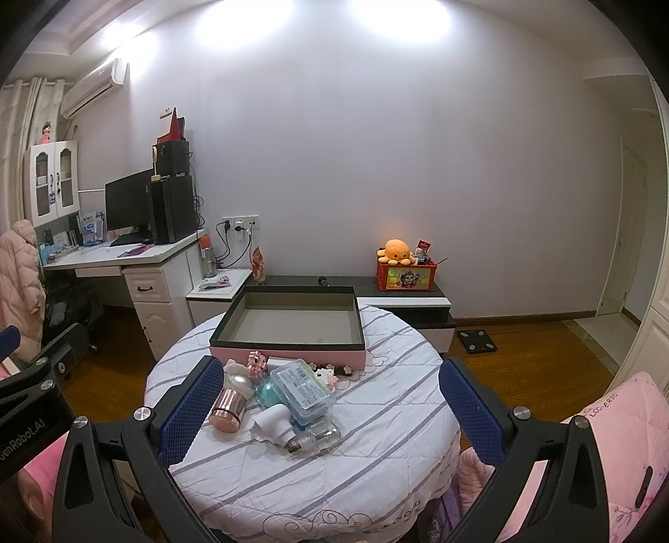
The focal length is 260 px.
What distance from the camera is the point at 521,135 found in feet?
3.94

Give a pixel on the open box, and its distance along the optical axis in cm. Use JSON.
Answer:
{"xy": [289, 322], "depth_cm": 58.3}

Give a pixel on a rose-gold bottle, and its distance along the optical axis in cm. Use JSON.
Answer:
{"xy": [228, 407], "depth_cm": 31.5}

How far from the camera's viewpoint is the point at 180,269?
1252mm

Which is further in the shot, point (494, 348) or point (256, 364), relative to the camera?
point (494, 348)

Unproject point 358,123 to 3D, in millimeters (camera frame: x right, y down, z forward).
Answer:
(168, -941, 1273)

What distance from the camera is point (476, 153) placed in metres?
1.30

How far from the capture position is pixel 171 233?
3.993 feet

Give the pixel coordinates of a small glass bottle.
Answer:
(316,437)

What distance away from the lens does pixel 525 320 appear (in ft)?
5.81

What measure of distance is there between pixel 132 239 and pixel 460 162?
218.5cm

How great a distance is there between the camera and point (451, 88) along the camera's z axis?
1.13 meters

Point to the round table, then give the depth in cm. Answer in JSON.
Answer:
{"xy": [376, 439], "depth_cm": 30.8}

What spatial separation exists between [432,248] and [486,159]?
0.73 m

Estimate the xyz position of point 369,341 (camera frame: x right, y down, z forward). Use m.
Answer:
(0.083, 0.114, 0.525)

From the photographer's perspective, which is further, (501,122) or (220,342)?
(501,122)

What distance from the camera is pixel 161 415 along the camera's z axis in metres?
0.06

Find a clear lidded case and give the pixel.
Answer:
(303,386)

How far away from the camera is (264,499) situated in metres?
0.22

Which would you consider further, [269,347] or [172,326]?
[172,326]

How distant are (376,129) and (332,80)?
1.351 feet

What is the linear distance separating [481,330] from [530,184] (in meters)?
1.18
